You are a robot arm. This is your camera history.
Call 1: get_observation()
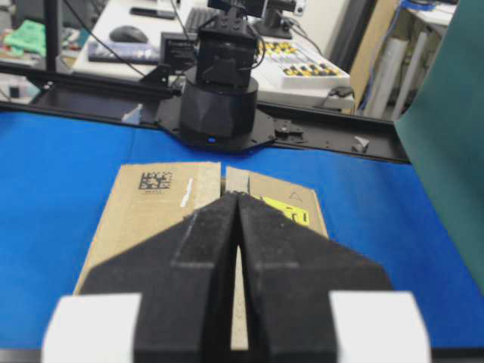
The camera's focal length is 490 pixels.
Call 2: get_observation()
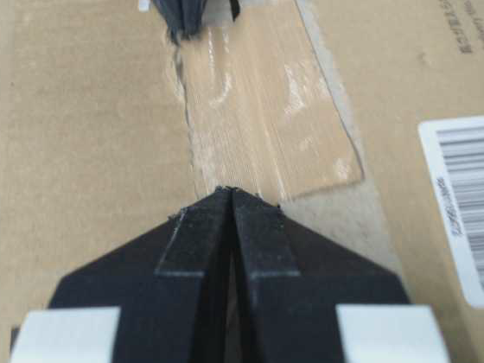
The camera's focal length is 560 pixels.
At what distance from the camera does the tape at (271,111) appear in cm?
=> 17.3 cm
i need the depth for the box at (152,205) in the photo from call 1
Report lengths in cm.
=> 44.0 cm
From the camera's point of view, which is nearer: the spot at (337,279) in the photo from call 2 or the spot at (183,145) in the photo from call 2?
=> the spot at (337,279) in the photo from call 2
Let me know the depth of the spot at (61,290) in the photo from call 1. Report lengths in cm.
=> 48.5 cm
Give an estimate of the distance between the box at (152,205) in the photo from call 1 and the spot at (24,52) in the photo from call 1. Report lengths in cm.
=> 232.2 cm
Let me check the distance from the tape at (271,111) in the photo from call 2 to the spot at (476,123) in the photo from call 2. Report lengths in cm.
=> 6.3 cm
